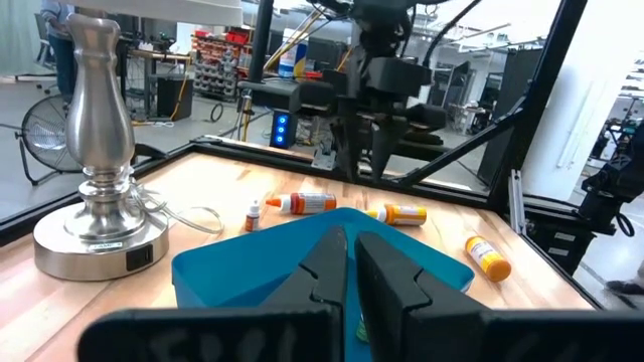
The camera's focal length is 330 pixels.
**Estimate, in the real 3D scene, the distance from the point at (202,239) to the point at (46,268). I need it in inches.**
~7.1 in

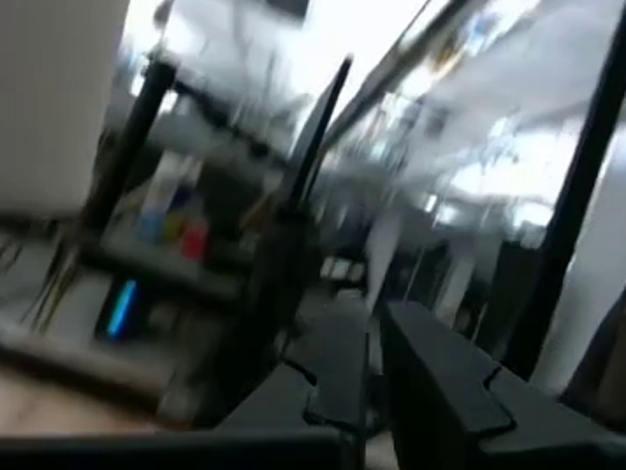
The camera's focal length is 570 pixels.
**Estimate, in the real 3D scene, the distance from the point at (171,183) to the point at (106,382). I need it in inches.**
~27.4 in

